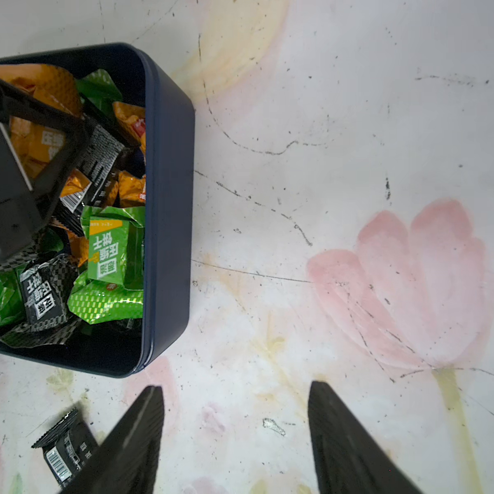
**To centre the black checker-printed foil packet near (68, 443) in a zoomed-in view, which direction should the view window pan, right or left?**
left

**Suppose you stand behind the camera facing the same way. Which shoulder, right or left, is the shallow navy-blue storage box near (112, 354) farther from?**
right

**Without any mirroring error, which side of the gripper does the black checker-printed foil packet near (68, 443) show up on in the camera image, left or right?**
left

